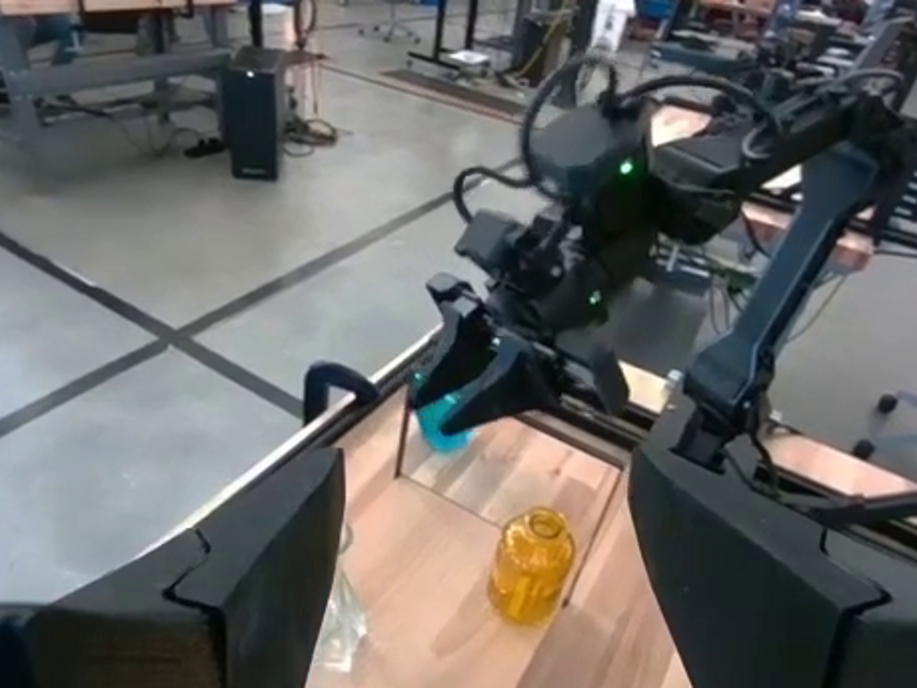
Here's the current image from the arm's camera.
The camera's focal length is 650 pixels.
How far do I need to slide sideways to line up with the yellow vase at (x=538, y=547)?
right by 6.7 centimetres
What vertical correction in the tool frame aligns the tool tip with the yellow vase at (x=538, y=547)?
down by 25.1 centimetres
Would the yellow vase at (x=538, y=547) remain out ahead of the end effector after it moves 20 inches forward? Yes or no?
no
